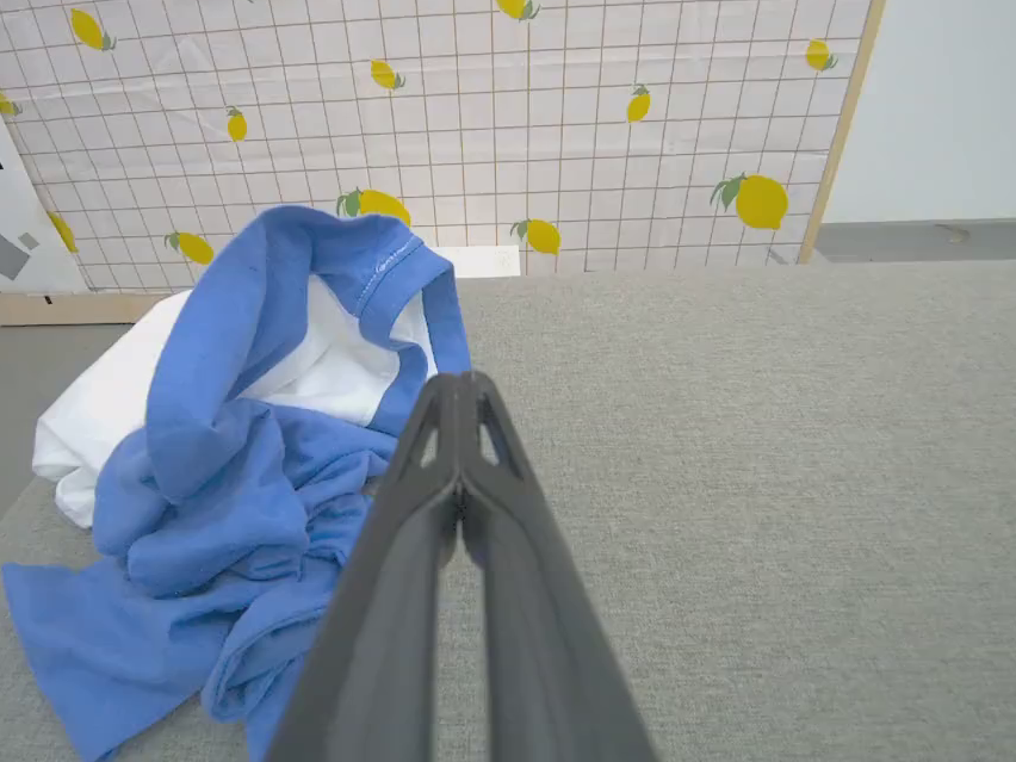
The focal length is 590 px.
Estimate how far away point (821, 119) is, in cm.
81.9
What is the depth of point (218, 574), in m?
0.227
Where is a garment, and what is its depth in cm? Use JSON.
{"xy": [318, 327], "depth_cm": 28.2}
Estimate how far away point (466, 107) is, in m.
0.848
